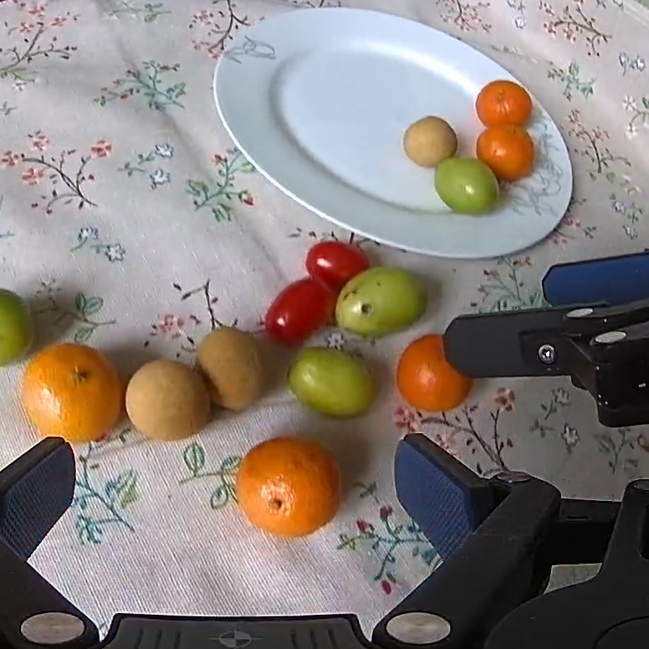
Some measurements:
Pushed sideways the long way to the frame's border, which border does the kiwi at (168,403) hit, right or left?
Answer: right
Which way, rightward or leftward in the camera's view, must the kiwi be slid to knock into the orange at (284,478)?
Answer: rightward
